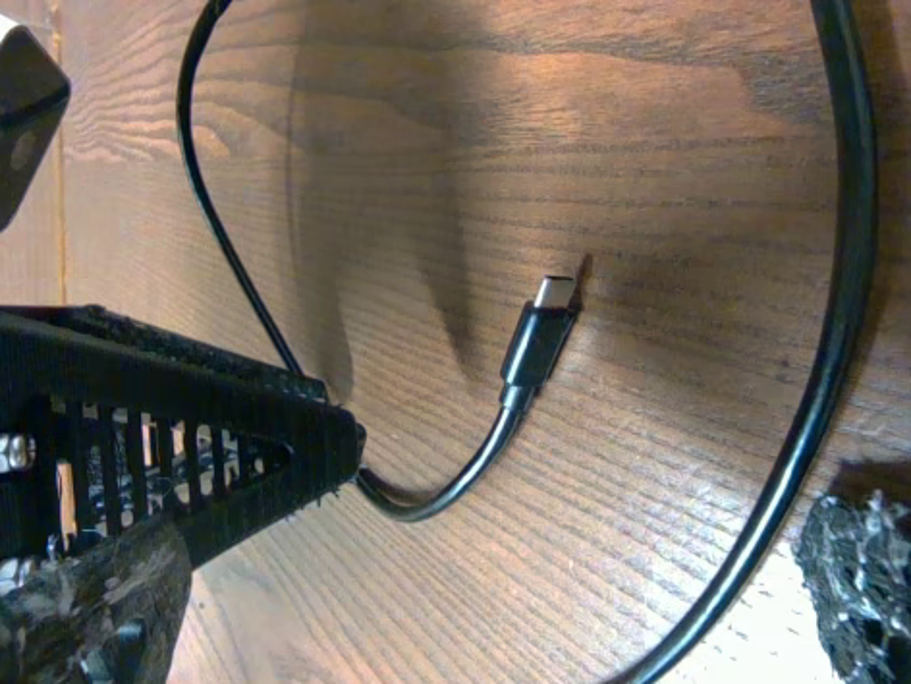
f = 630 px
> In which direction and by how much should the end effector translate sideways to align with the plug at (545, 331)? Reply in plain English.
The TCP must translate sideways to align with the plug at (545, 331), by 1.2 cm right.
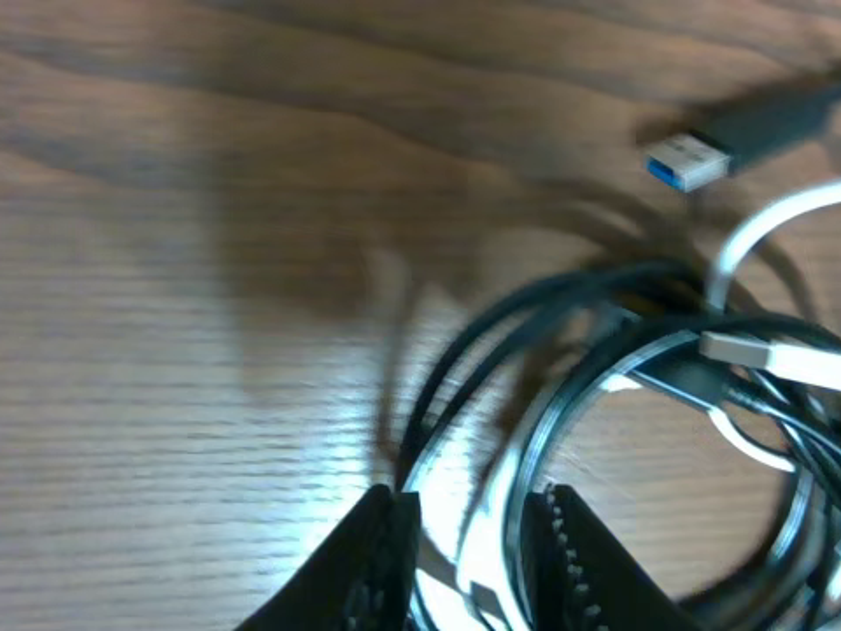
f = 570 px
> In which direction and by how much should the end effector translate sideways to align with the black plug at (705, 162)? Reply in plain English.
The TCP must translate sideways to align with the black plug at (705, 162), by 5.0 cm right.
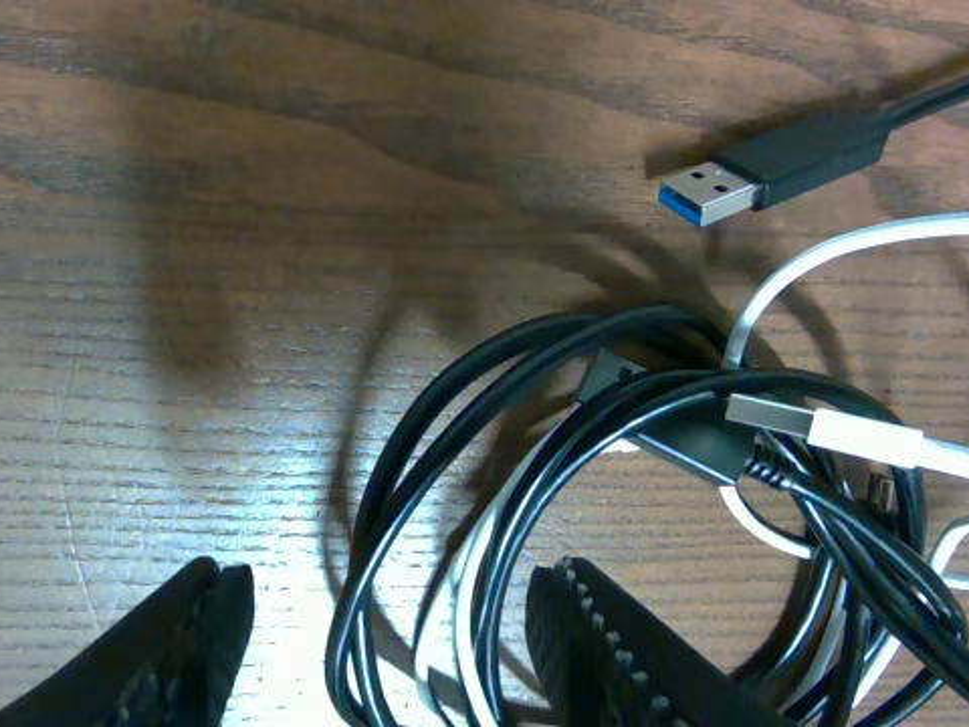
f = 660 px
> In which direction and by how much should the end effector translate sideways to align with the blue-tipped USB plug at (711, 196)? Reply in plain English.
The TCP must translate sideways to align with the blue-tipped USB plug at (711, 196), by 5.8 cm right.
